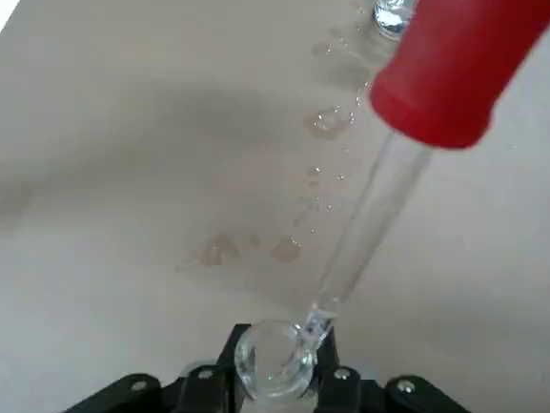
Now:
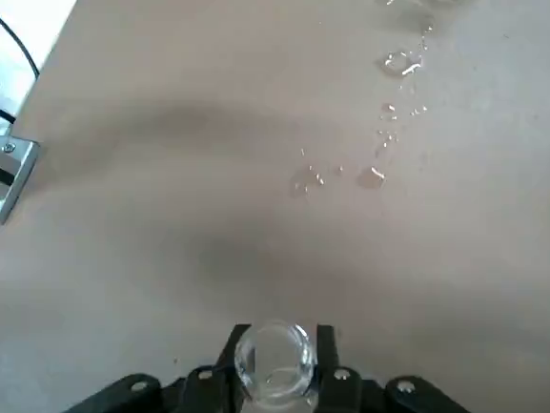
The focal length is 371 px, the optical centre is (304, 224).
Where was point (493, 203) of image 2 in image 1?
[411, 286]
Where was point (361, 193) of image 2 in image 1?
[275, 268]
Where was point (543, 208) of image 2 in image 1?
[462, 294]
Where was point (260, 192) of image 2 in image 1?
[172, 262]
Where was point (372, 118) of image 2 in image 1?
[295, 184]
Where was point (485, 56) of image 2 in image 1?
hidden
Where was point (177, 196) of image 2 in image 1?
[87, 263]
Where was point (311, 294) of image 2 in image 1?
hidden
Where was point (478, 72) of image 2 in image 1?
hidden
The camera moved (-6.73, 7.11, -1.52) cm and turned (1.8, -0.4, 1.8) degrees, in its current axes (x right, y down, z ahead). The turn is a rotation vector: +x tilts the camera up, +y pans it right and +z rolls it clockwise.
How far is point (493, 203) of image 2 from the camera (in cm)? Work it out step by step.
Same point in image 1: (411, 286)
Lens distortion: small
Corrected for the turn = (411, 286) rotated by (-1.8, 0.4, -1.8) degrees = (417, 295)
Parallax in y = 295 - 203 = 92 px
Pixels from centre = 295 - 224 = 71 px
Depth = (focal length × move down - pixels from centre × move ahead) / parallax = (371 × 7.11 - 71 × (-1.52)) / 92 = (2637.81 - (-107.92)) / 92 = 2745.73 / 92 = 29.8 cm
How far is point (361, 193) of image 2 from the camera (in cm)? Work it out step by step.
Same point in image 1: (275, 268)
Lens distortion: small
Corrected for the turn = (275, 268) rotated by (-1.8, 0.4, -1.8) degrees = (279, 281)
Parallax in y = 281 - 193 = 88 px
Pixels from centre = 281 - 224 = 57 px
Depth = (focal length × move down - pixels from centre × move ahead) / parallax = (371 × 7.11 - 57 × (-1.52)) / 88 = (2637.81 - (-86.64)) / 88 = 2724.45 / 88 = 31.0 cm
